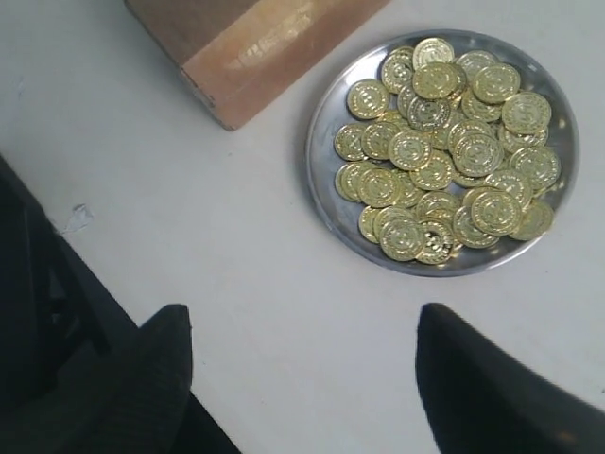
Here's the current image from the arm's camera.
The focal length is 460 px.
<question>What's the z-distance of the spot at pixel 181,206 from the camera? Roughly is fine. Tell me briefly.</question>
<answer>From the viewpoint of this photo, the spot at pixel 181,206 is 42 centimeters away.</answer>
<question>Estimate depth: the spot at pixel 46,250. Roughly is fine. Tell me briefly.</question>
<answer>The camera is separated from the spot at pixel 46,250 by 44 centimeters.</answer>
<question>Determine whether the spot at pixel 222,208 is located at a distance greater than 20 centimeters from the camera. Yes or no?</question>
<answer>yes</answer>
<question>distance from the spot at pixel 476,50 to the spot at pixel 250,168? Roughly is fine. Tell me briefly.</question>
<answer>From the spot at pixel 476,50 to the spot at pixel 250,168 it is 21 centimeters.</answer>
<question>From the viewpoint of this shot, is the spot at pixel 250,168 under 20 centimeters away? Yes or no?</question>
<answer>no</answer>
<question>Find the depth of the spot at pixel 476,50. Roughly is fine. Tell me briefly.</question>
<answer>The spot at pixel 476,50 has a depth from the camera of 38 centimeters.</answer>
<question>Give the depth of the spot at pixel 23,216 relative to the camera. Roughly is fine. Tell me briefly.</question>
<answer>The spot at pixel 23,216 is at a depth of 44 centimeters.</answer>
